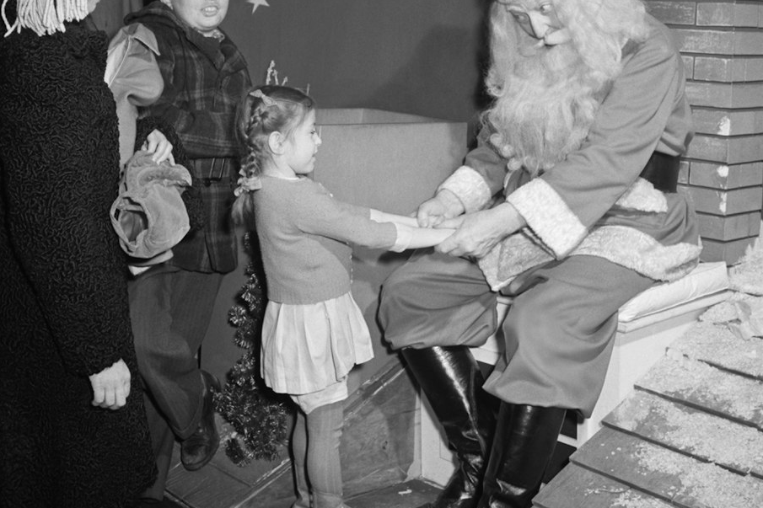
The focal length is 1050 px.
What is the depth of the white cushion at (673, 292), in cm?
314.6
